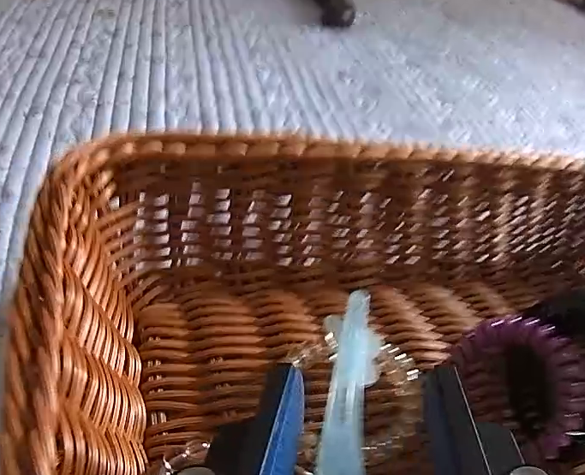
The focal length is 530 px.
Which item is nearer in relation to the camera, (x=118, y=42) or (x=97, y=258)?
(x=97, y=258)

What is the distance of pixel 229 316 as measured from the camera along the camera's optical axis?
7.87 inches

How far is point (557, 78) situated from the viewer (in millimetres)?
538

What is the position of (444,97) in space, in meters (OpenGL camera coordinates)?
(0.122, 0.115, -0.410)

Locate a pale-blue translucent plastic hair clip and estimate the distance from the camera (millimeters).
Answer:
(343,409), 154 millimeters

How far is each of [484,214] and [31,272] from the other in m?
0.190

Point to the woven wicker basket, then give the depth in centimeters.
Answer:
(80,341), 13.8 centimeters

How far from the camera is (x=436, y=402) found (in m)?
0.100

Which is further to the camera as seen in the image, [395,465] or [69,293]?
[395,465]

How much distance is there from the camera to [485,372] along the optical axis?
0.566ft

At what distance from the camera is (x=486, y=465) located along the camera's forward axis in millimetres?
79

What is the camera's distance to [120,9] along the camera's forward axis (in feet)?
1.384

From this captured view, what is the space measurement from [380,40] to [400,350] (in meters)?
0.366

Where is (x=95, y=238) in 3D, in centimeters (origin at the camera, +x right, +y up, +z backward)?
(-6.7, 0.0, -17.1)

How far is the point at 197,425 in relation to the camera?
0.166 m

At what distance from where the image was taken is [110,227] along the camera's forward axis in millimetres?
182

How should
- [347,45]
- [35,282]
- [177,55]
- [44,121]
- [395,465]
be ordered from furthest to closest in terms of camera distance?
[347,45] > [177,55] > [44,121] > [395,465] > [35,282]

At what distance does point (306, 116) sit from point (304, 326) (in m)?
0.181
